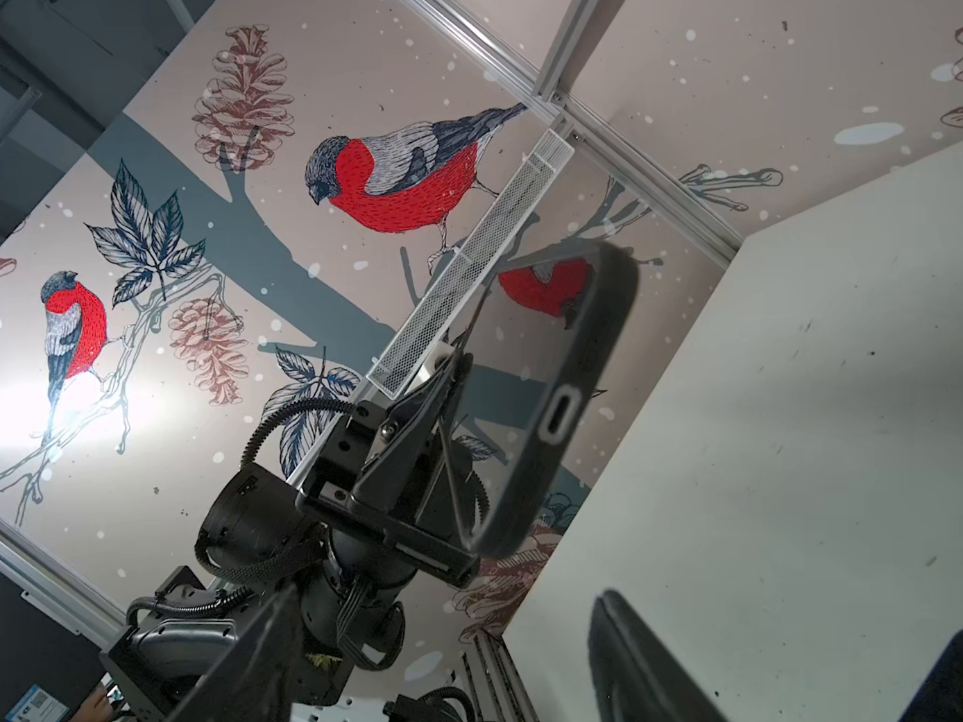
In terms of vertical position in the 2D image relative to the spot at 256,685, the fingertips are further up.
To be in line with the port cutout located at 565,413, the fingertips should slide 2.6 centimetres right.
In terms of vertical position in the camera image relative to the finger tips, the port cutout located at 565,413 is further up.
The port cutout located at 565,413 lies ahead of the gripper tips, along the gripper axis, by 1.8 centimetres.
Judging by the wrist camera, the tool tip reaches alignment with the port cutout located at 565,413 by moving up.
